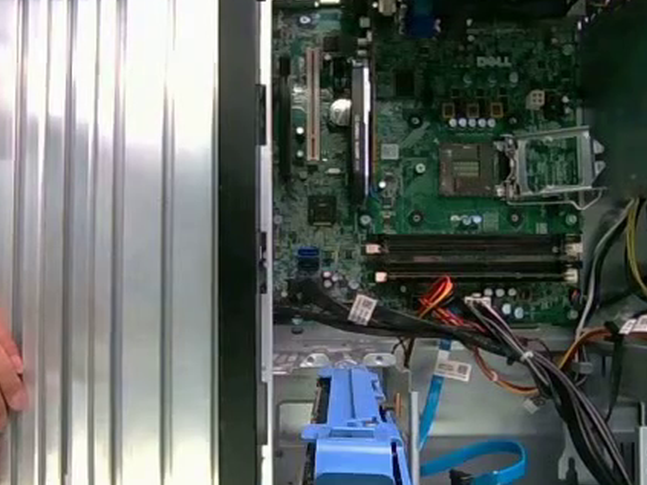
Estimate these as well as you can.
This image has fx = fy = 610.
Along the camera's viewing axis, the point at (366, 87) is 40 cm out.
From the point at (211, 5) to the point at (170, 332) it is 26 cm.
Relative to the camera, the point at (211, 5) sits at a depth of 50 cm.
